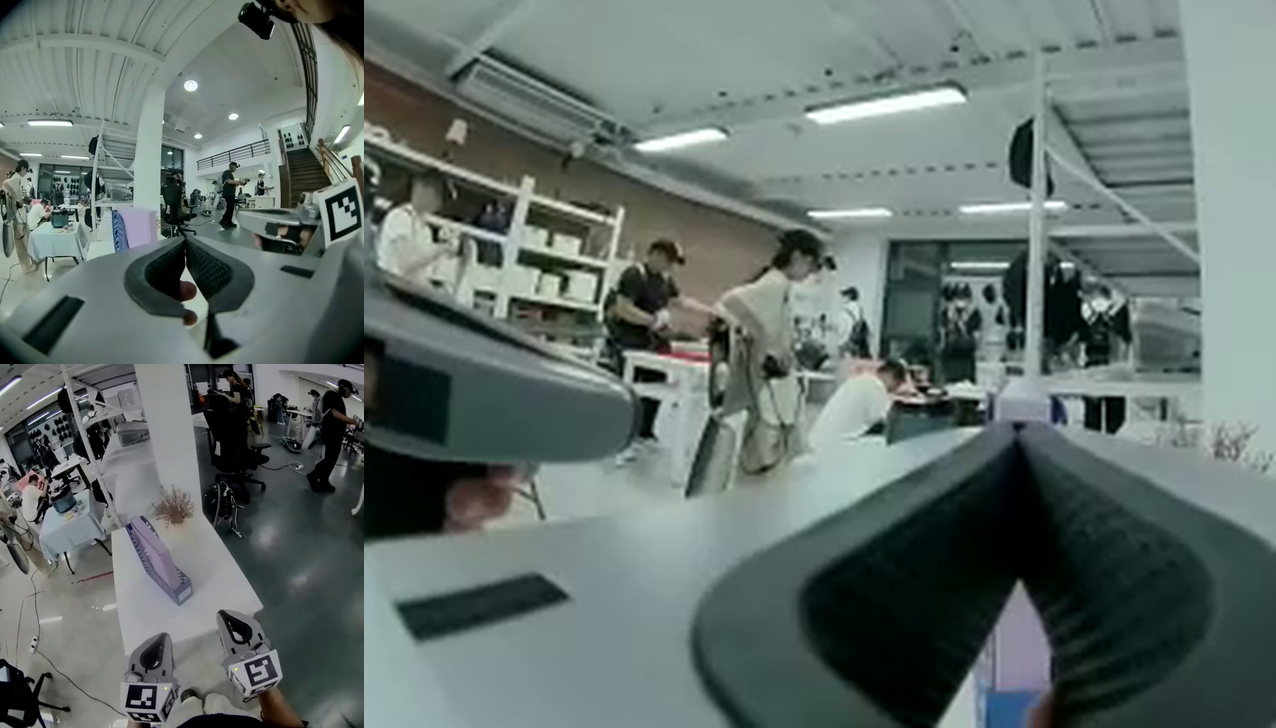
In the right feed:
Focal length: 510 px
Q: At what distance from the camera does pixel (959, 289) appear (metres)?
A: Roughly 6.02 metres.
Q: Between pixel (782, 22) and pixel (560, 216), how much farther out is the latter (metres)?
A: Looks like 2.54 metres.
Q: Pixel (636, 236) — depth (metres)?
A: Somewhere near 5.83 metres.
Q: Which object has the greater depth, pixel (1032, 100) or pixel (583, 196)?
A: Pixel (583, 196) lies farther out.
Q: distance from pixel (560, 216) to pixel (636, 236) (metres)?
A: Close to 0.82 metres.
